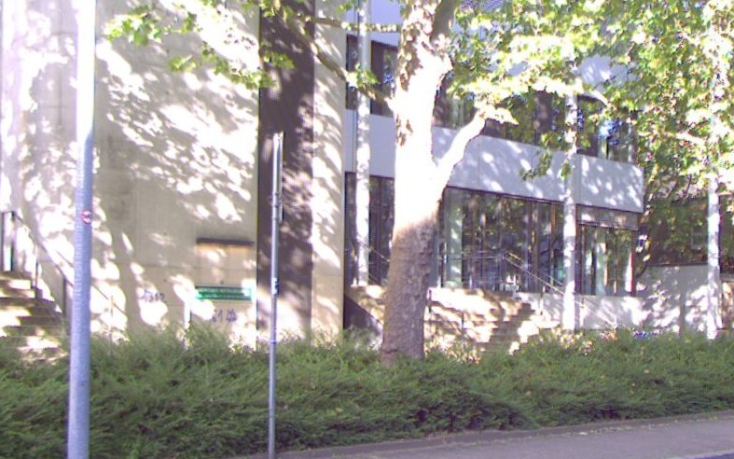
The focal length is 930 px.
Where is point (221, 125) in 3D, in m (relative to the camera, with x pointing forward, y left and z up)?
(18.39, 2.82, 1.93)

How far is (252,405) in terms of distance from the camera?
30.8 feet

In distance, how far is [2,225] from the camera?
17611 millimetres

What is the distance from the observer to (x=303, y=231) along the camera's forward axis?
19.4 metres

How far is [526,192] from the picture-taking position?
3086cm

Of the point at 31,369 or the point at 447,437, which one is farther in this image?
the point at 447,437

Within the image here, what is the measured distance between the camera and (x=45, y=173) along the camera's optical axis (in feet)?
55.5

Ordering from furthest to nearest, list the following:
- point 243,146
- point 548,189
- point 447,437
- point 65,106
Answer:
point 548,189
point 243,146
point 65,106
point 447,437

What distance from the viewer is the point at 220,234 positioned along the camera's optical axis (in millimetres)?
18221

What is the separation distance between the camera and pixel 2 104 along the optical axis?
18082 millimetres

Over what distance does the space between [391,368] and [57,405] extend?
4025mm

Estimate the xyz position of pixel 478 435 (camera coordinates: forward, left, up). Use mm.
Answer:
(11052, -1357, -2410)

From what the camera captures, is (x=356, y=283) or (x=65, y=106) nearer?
(x=65, y=106)

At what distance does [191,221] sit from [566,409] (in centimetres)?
855

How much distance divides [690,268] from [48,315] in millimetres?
34381

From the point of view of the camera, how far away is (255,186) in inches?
738

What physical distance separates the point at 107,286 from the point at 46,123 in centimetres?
300

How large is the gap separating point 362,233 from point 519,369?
903cm

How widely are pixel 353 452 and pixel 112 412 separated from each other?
2.60 metres

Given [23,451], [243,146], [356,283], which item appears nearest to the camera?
[23,451]

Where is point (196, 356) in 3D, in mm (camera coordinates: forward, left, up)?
(10623, 1963, -1410)

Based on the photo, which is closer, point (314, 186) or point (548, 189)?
point (314, 186)

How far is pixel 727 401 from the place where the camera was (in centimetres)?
1460
